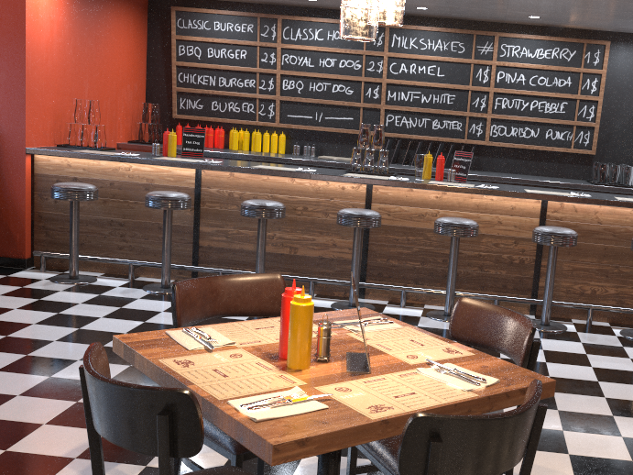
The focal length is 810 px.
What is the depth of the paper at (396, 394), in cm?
219.4
